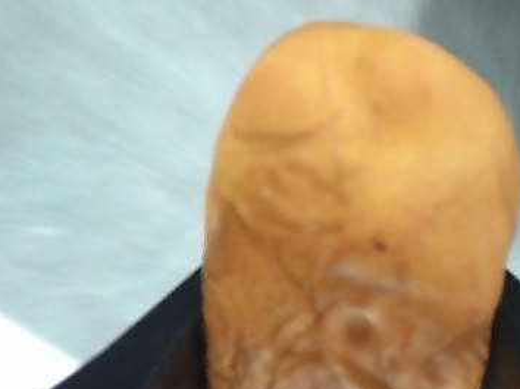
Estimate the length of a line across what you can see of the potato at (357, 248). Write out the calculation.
Physical size ≈ 4.1 cm
Endpoints: (206, 242), (507, 254)
Apparent size = sqrt((507 - 206)^2 + (254 - 242)^2) = 301 px
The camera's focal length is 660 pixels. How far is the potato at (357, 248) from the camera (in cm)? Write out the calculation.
Distance = focal length * physical size / apparent size = 660 * 4.1 / 301 = 9.0 cm
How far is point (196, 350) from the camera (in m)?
0.089
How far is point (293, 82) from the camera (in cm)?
9.0
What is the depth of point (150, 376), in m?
0.079
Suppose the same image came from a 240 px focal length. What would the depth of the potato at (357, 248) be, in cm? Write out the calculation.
Distance = focal length * physical size / apparent size = 240 * 4.1 / 301 = 3.3 cm
